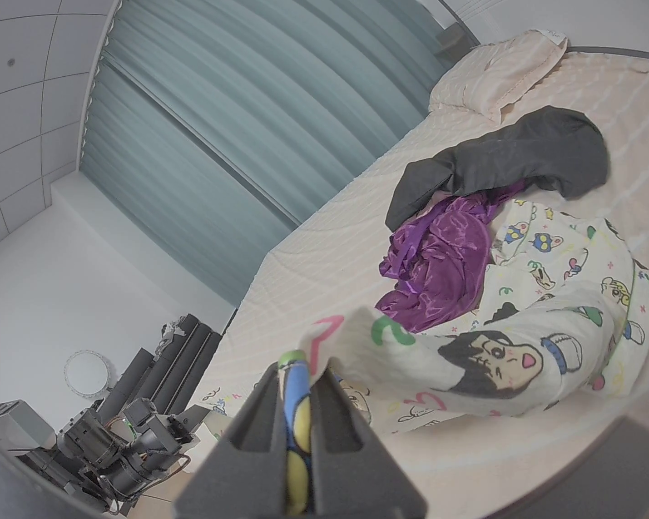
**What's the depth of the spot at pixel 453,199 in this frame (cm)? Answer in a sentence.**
I'd estimate 48cm.

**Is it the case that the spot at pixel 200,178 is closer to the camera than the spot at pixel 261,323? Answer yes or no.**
No.

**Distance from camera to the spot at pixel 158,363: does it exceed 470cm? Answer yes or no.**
No.

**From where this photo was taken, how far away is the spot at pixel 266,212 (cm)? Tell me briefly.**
Roughly 190cm.

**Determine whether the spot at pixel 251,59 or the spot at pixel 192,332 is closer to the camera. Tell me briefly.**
The spot at pixel 251,59, it seems.

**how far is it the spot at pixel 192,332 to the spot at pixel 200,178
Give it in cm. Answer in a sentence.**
They're about 169cm apart.

